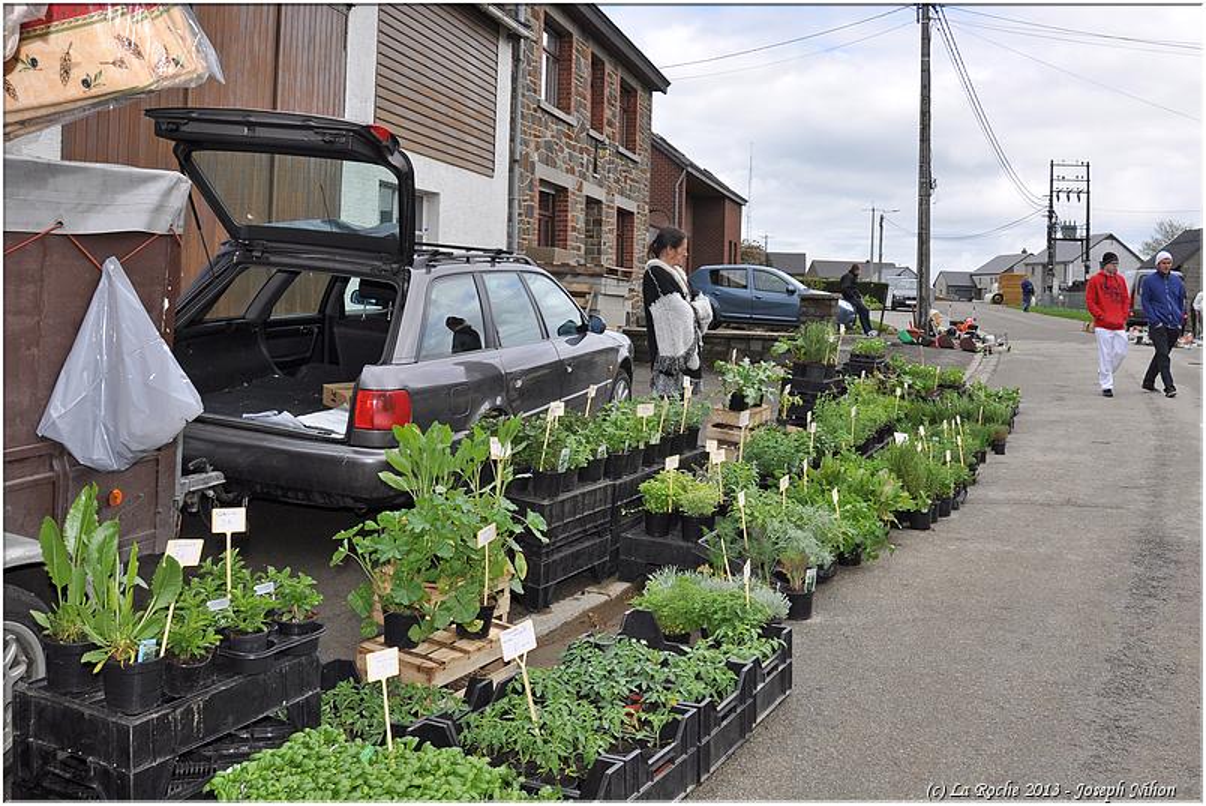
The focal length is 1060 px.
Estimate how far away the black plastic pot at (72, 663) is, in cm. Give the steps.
Opposite edges: (70, 642), (70, 695)
Physical span ~ 16.4 cm
Span in pixels = 695 - 642 = 53 px
Distance from the camera = focal length * physical span / span in pixels = 1060 * 16.4 / 53 = 328.0 cm
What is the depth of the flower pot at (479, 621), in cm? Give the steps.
Opposite edges: (457, 634), (495, 605)
Physical span ~ 21.1 cm
Span in pixels = sqrt((495 - 457)**2 + (634 - 605)**2) = 48 px
Distance from the camera = focal length * physical span / span in pixels = 1060 * 21.1 / 48 = 466.0 cm
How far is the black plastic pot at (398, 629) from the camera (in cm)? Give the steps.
Opposite edges: (402, 612), (402, 650)
Physical span ~ 16.2 cm
Span in pixels = 650 - 612 = 38 px
Distance from the camera = focal length * physical span / span in pixels = 1060 * 16.2 / 38 = 451.9 cm
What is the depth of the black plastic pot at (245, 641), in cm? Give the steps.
Opposite edges: (222, 641), (268, 642)
Physical span ~ 15.5 cm
Span in pixels = sqrt((268 - 222)**2 + (642 - 641)**2) = 46 px
Distance from the camera = focal length * physical span / span in pixels = 1060 * 15.5 / 46 = 357.2 cm
